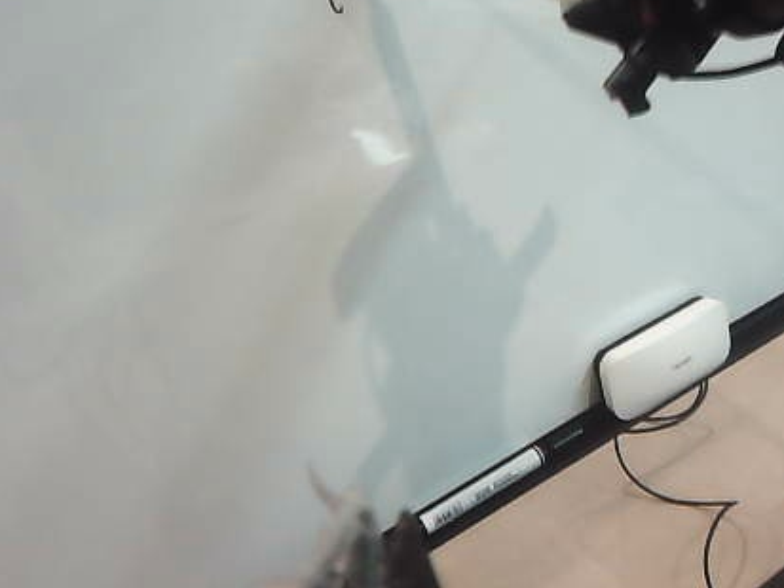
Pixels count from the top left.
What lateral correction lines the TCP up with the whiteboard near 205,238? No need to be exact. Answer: Should be 0.15 m to the left.
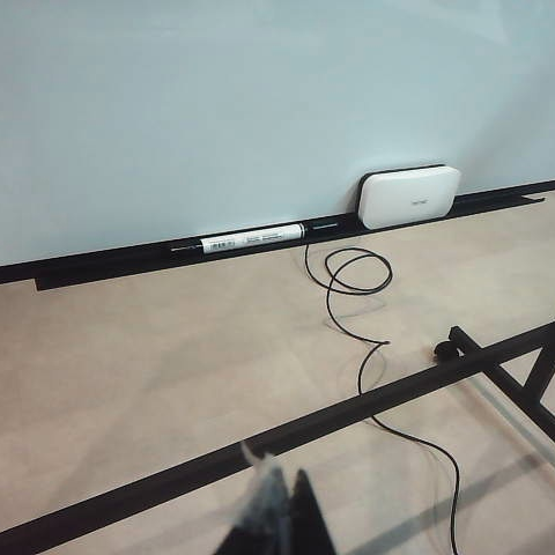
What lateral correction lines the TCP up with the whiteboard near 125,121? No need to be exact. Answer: Should be 0.16 m to the left.
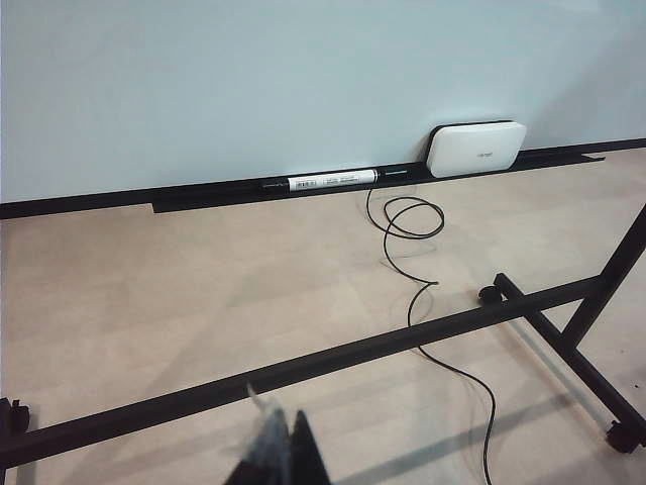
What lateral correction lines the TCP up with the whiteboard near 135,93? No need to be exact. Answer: Should be 0.16 m to the left.
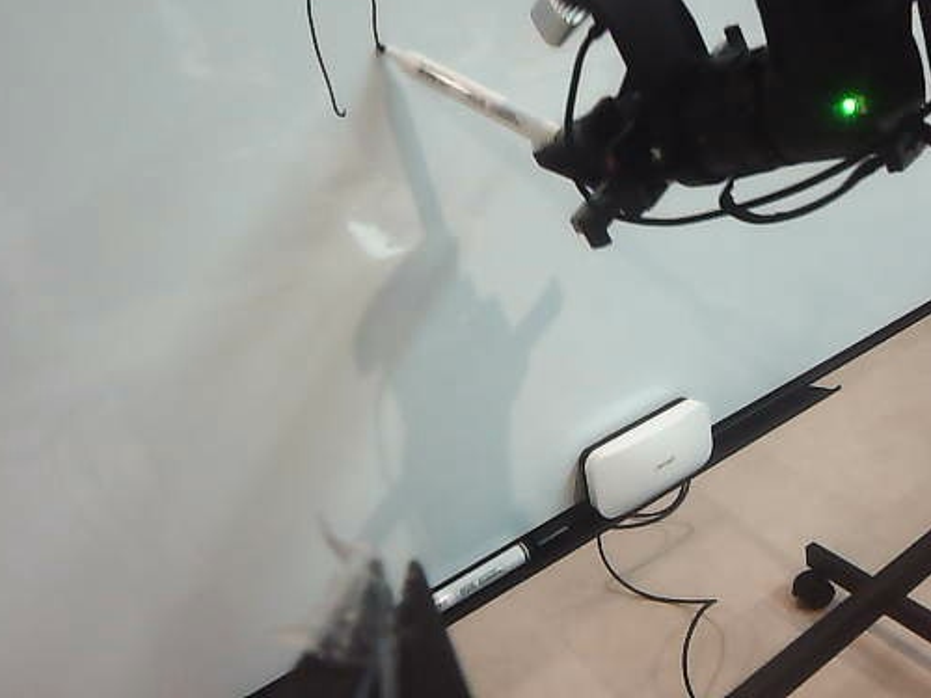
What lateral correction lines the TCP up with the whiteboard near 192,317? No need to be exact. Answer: Should be 0.16 m to the left.
